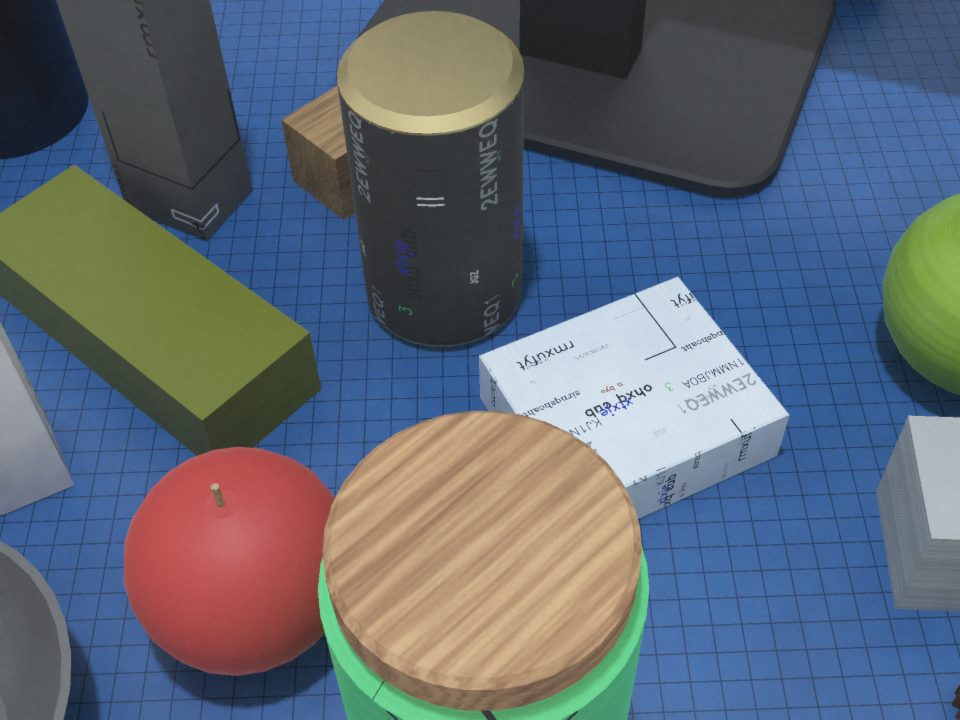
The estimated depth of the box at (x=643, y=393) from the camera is 46 centimeters.
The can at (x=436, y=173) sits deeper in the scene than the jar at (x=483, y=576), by 15 centimeters.
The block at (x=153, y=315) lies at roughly 48 centimeters from the camera.
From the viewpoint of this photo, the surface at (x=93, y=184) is 53 centimeters away.
